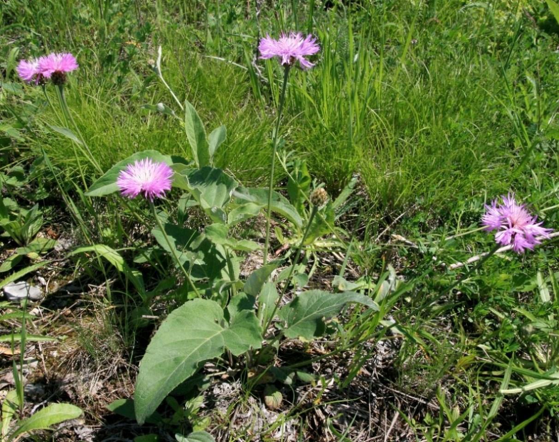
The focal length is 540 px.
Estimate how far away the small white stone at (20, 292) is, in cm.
56.3
